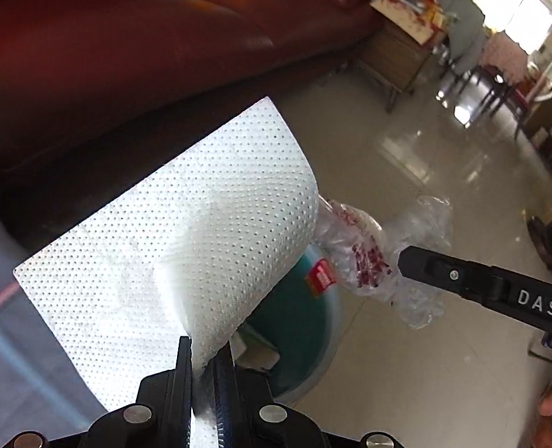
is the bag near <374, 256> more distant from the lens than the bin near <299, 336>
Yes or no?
No.

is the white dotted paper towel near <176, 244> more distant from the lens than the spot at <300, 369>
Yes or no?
No.

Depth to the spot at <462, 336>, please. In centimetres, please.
Roughly 102.1 cm from the viewpoint.

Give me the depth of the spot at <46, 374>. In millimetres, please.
154 mm from the camera.

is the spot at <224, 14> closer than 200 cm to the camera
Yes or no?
Yes.

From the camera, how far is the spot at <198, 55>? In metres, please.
The depth is 0.625 m.

